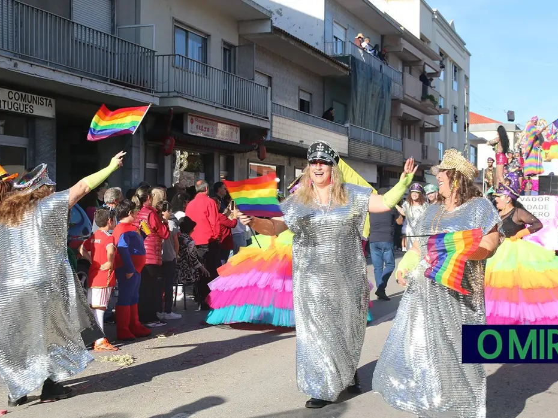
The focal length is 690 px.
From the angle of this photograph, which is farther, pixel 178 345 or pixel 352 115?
pixel 352 115

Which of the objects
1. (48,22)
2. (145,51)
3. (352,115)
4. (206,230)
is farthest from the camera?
(352,115)

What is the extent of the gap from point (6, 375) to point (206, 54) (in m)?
15.6

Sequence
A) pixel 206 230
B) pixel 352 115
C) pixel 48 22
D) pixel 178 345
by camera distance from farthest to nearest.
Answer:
pixel 352 115, pixel 48 22, pixel 206 230, pixel 178 345

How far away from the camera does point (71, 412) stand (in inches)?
199

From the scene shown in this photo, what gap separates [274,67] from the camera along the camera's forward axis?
77.8 ft

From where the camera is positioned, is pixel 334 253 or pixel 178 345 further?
pixel 178 345

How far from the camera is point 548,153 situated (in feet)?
69.8

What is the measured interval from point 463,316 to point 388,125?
28469 millimetres

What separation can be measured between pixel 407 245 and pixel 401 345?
130 inches

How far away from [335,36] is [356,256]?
25.3m

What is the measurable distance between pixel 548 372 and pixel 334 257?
2584mm

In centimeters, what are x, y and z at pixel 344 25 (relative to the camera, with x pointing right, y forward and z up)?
(284, 2991, 799)

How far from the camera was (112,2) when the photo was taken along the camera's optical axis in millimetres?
16316

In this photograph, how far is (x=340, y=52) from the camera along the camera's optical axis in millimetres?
28674

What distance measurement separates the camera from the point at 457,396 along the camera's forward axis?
14.1 ft

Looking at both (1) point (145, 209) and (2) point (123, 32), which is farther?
(2) point (123, 32)

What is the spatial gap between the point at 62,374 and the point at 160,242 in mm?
3493

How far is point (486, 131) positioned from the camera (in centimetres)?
6381

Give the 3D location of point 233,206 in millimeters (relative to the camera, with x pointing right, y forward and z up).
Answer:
(-369, 5624, 17)

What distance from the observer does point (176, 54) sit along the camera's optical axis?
52.3 ft

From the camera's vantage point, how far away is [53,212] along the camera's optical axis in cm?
517

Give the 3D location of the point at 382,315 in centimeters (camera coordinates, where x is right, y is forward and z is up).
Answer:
(141, 935, -145)
